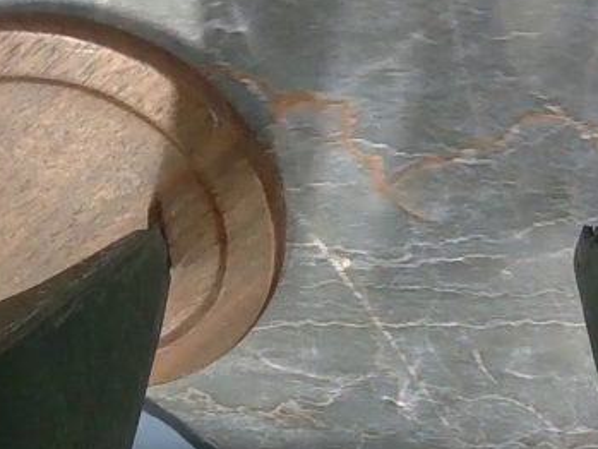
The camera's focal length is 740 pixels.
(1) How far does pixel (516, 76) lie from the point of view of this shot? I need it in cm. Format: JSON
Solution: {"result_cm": 13.5}
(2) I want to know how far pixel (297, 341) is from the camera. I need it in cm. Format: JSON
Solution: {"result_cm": 17.7}
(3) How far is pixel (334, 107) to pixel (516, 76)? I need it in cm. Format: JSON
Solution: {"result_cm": 3.5}
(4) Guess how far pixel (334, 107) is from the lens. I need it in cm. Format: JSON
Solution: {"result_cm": 14.3}
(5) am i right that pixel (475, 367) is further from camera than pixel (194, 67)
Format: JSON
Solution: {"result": true}
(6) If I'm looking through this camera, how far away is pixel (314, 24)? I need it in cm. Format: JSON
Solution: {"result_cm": 13.4}
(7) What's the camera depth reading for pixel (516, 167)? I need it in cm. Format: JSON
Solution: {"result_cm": 14.6}
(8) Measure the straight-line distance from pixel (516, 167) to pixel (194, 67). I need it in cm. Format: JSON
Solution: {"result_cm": 6.6}
